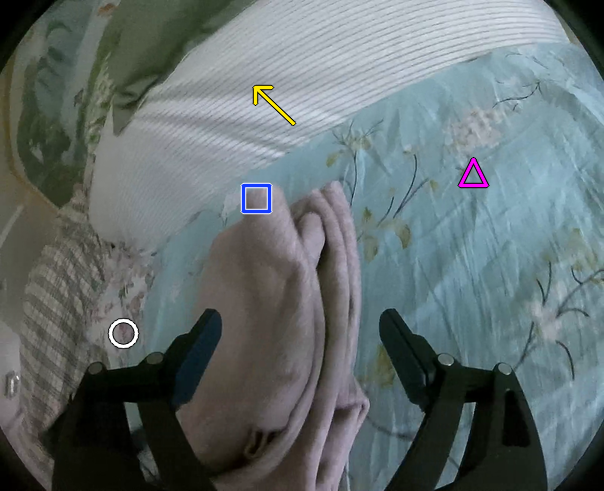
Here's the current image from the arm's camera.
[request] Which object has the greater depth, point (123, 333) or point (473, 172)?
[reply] point (123, 333)
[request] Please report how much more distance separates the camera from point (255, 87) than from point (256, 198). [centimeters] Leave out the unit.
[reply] 11.6
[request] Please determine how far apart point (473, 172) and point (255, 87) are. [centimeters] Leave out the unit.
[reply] 31.6
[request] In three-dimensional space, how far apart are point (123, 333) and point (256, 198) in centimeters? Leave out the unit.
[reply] 73.7
